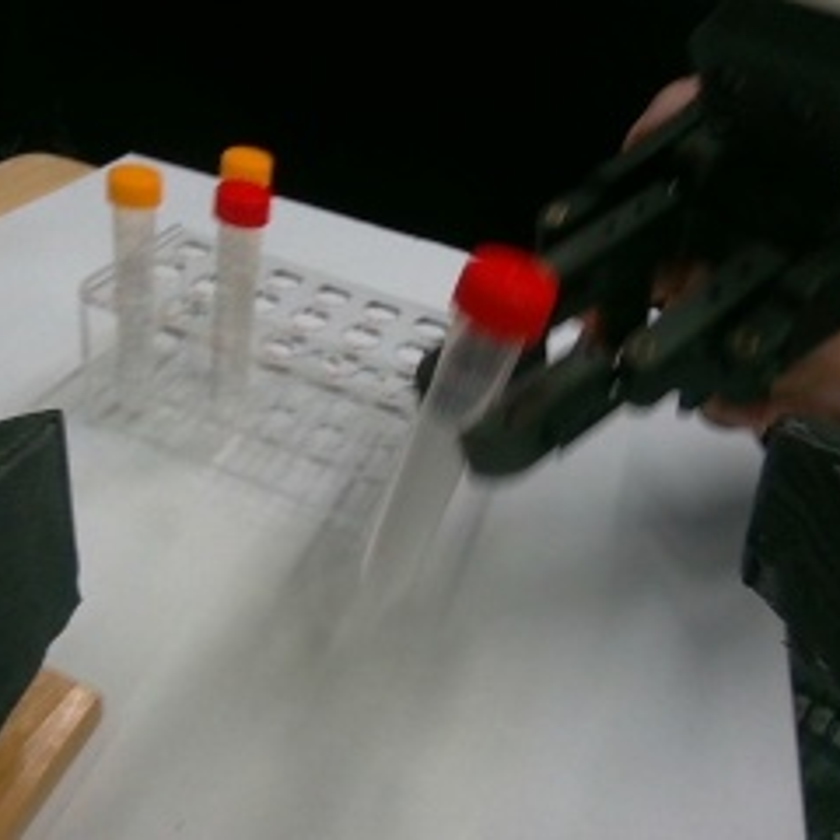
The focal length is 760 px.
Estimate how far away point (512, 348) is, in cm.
16.6
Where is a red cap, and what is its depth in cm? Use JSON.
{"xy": [505, 281], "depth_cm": 16.0}
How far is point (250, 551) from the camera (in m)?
0.311
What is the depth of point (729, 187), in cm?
20.0
